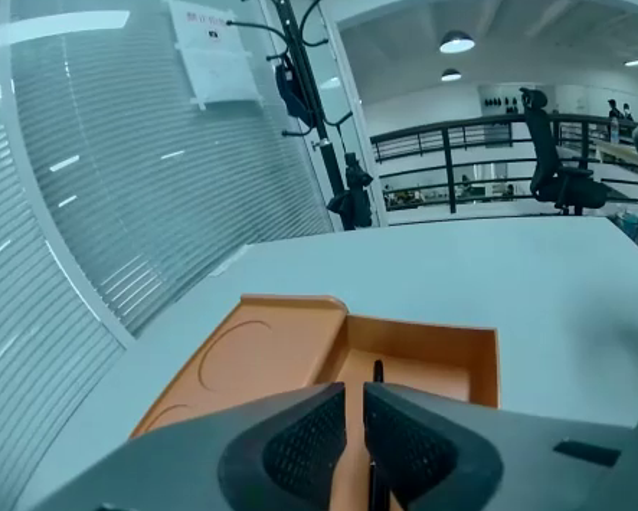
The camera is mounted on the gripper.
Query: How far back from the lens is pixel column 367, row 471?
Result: About 11.3cm from the camera.
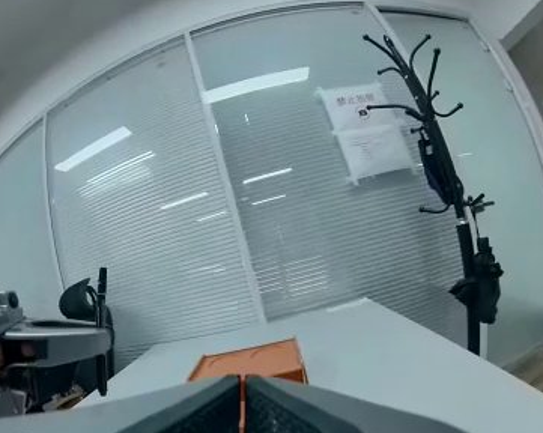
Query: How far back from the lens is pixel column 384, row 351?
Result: About 45.5cm from the camera.
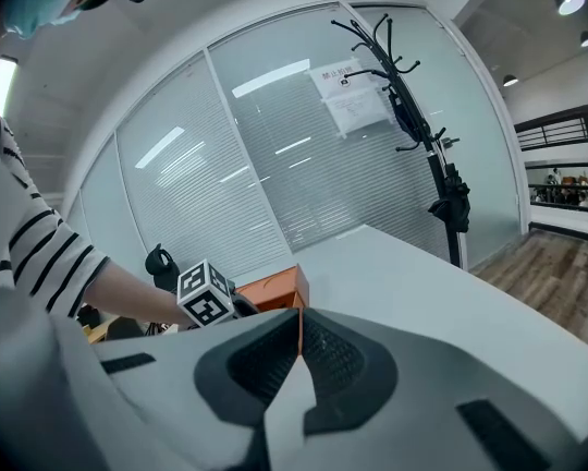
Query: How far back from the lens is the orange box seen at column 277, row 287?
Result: About 42.6cm from the camera.
